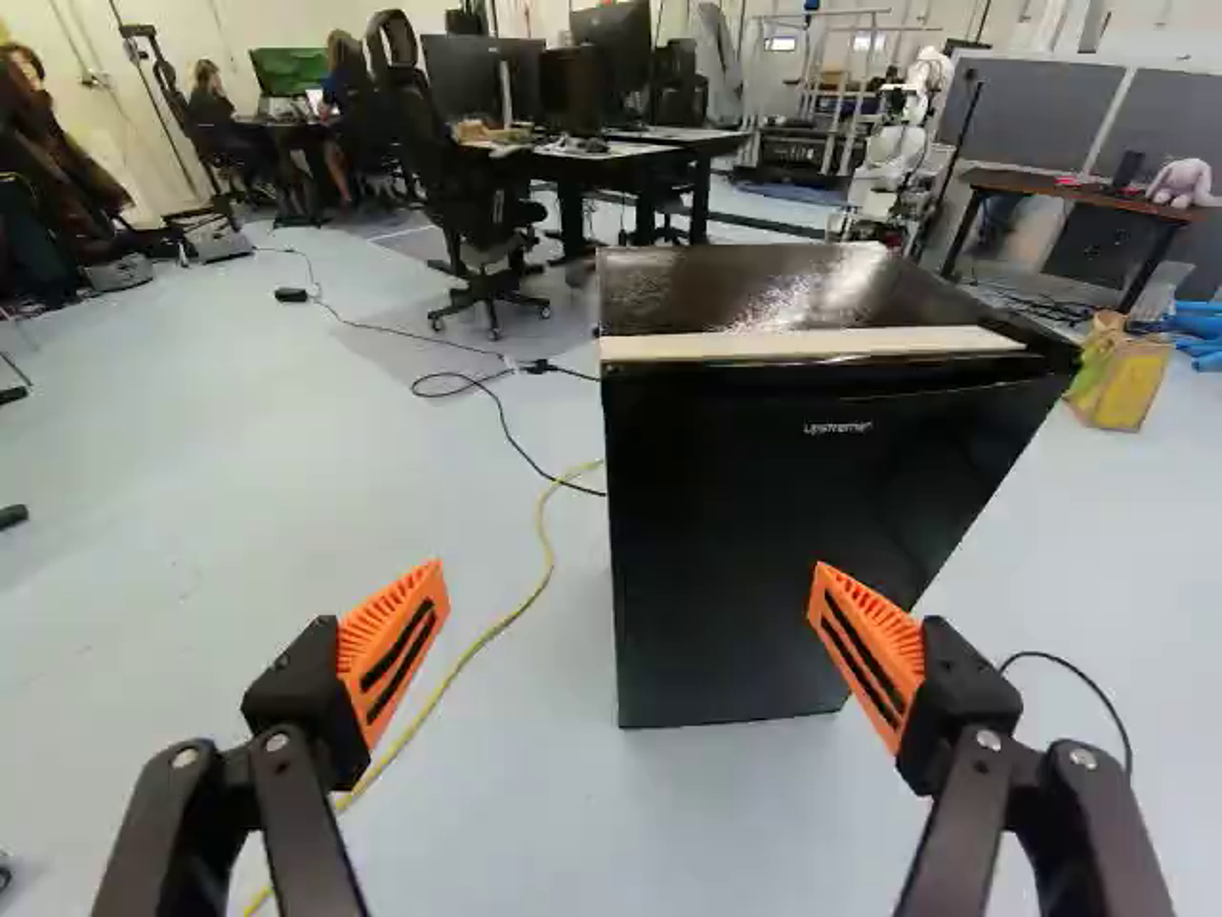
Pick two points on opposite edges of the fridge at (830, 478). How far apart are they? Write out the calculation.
Actual size: about 45.2 cm
Endpoints: (610, 490), (1011, 470)
Size in pixels = sqrt((1011 - 610)^2 + (490 - 470)^2) = 401 px
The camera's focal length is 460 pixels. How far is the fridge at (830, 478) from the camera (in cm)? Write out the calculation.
Distance from the camera = focal length * actual size / size in pixels = 460 * 45.2 / 401 = 51.9 cm
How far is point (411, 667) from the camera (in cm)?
15.1
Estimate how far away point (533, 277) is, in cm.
308.4
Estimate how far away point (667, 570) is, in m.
0.59
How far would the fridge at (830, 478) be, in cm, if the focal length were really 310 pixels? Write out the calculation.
Distance from the camera = focal length * actual size / size in pixels = 310 * 45.2 / 401 = 34.9 cm
